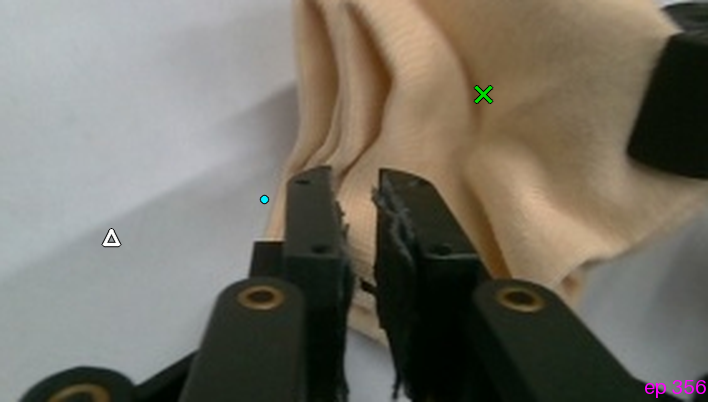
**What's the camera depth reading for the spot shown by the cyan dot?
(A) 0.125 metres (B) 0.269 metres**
(A)

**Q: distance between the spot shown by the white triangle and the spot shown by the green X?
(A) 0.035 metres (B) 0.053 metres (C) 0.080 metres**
(C)

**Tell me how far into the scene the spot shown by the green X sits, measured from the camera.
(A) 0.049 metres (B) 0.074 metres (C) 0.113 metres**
(C)

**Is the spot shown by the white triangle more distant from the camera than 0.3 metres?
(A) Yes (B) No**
(B)

